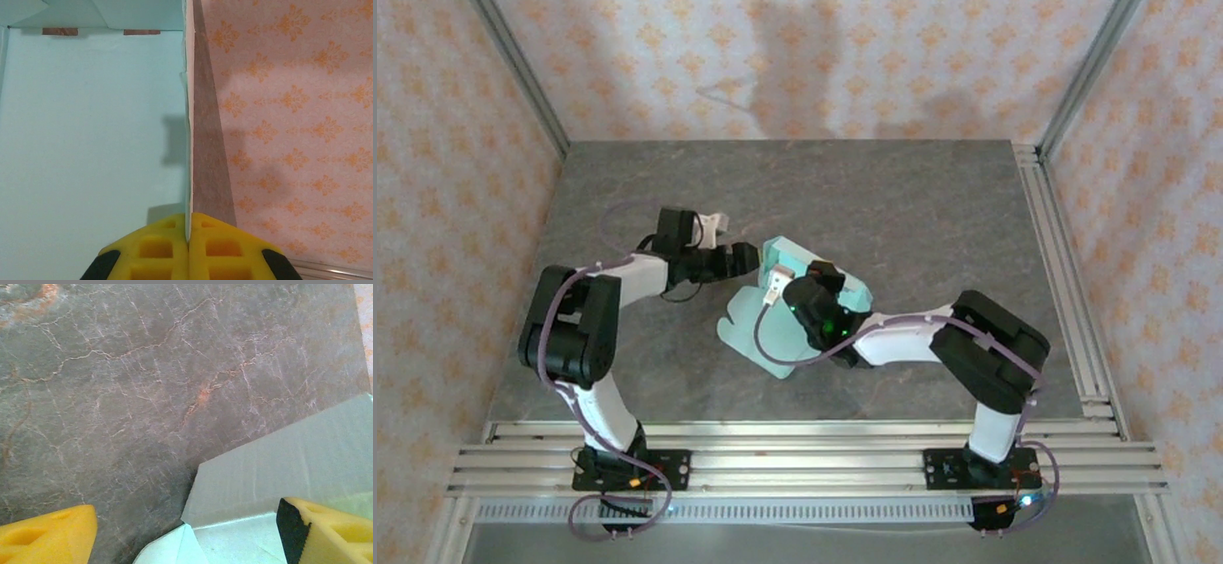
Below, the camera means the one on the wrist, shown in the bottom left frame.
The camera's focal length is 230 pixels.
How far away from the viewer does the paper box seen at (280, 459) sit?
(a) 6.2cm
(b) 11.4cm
b

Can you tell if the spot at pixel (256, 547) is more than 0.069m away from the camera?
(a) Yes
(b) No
a

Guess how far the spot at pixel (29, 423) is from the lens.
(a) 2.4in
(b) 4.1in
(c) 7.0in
b

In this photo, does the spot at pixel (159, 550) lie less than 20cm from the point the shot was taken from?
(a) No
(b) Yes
b

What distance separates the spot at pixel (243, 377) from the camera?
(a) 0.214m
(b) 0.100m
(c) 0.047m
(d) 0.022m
a

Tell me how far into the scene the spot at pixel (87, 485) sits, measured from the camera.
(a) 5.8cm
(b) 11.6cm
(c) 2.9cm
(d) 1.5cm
b

